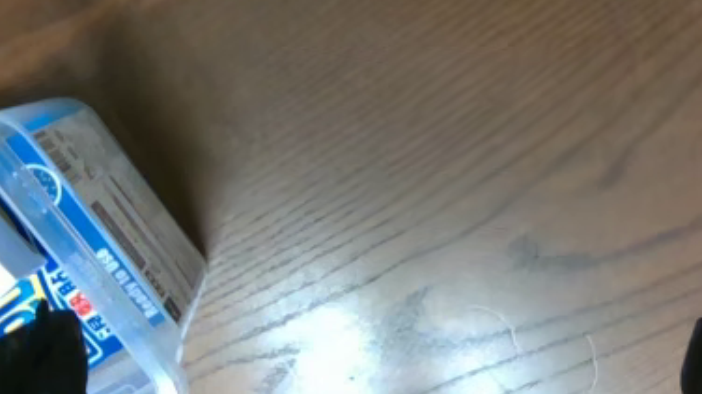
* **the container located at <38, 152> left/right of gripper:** Left.
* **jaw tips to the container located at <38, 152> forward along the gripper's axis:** 110 millimetres.
